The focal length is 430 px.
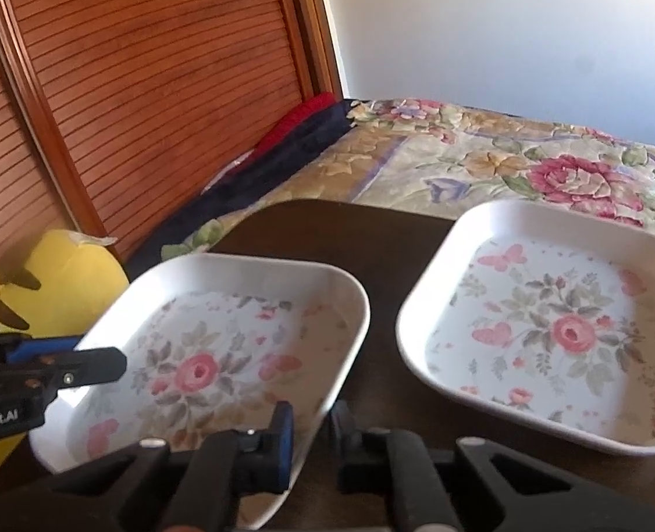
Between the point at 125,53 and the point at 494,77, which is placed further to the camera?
the point at 494,77

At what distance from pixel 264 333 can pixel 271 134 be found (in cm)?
90.4

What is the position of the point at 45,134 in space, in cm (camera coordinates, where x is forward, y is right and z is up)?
(57.9, -45.9, 23.0)

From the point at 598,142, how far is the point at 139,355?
1.166 meters

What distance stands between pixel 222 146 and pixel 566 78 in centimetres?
150.8

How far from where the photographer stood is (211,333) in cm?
20.8

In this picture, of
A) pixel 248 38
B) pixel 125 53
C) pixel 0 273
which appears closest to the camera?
pixel 0 273

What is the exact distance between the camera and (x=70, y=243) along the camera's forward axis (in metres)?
0.533

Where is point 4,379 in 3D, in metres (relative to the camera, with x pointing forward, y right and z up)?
(0.135, -0.131, -0.043)

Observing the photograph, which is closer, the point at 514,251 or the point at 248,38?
the point at 514,251

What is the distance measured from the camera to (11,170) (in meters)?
0.570

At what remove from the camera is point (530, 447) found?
154 millimetres

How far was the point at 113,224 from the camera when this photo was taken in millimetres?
738

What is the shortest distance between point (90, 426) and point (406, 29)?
2.087 m

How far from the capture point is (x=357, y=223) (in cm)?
30.8

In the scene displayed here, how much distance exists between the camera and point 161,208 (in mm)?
828

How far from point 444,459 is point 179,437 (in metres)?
0.124

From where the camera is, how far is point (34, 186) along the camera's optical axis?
611 millimetres

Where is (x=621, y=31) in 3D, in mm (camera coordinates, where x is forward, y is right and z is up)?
(1253, 1193, 991)

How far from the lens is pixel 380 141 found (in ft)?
3.354

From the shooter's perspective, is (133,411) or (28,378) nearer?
(28,378)

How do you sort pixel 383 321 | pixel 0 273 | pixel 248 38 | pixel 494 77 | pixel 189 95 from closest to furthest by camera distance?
pixel 383 321, pixel 0 273, pixel 189 95, pixel 248 38, pixel 494 77

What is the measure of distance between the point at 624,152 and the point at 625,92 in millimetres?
845
